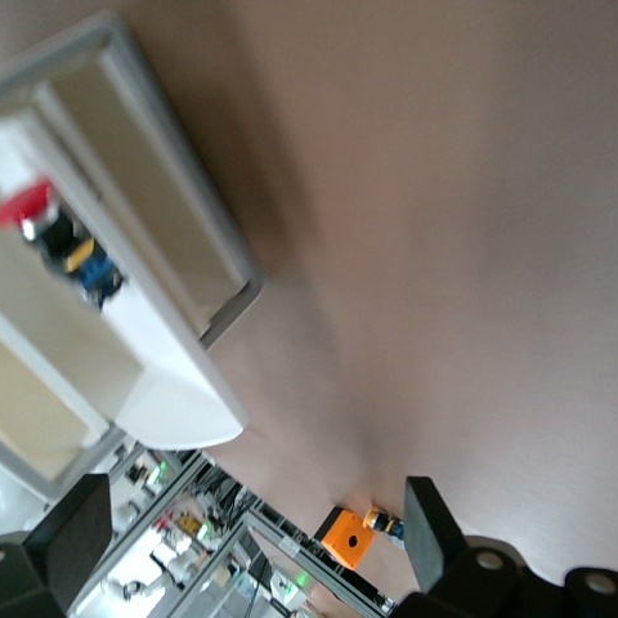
Operator: Give me the width of the orange box seen at x=343, y=534, please.
Robot: about 8.9 centimeters
Operator: How far away does the orange box seen at x=343, y=534 sit from the point where this was shot?
Robot: about 92.5 centimeters
